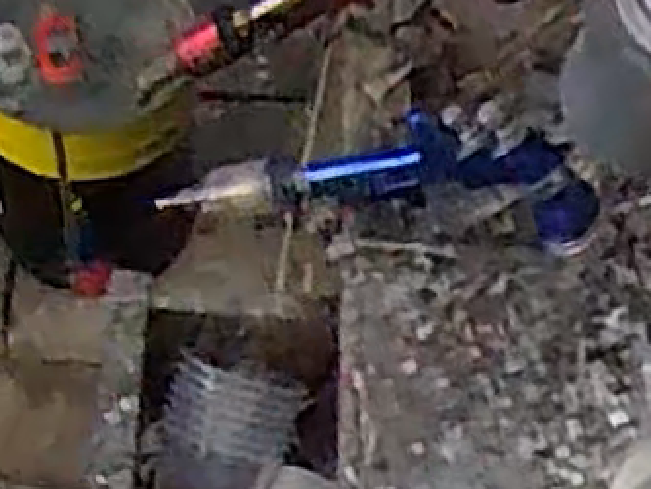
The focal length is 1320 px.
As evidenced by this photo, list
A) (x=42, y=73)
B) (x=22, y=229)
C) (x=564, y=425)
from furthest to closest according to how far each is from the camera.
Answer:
(x=22, y=229) → (x=42, y=73) → (x=564, y=425)

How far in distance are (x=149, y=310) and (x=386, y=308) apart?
16.9 centimetres

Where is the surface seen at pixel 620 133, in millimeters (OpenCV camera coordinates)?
(142, -53, 651)

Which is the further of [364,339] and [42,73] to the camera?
[42,73]

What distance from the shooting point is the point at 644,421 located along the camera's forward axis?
754mm

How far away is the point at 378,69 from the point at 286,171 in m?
0.116

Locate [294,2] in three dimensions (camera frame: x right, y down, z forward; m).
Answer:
(-0.020, -0.154, 0.842)

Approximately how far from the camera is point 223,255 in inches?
33.06

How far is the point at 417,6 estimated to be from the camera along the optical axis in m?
0.853

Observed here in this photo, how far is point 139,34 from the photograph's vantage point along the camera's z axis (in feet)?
4.570

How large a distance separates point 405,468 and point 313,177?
187 millimetres

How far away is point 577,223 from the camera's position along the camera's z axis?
79.7cm

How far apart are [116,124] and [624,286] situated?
0.729 metres

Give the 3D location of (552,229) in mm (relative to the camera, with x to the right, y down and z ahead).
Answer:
(134, -9, 799)

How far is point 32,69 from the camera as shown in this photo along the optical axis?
54.19 inches

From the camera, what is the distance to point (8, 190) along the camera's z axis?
1.569 meters

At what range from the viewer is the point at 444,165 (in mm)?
749

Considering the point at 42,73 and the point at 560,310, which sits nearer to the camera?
the point at 560,310

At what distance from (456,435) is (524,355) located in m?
0.068

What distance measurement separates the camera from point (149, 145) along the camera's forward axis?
4.668 ft

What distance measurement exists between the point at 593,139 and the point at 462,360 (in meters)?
0.170

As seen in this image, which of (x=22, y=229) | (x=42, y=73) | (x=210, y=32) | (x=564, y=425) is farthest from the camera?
(x=22, y=229)
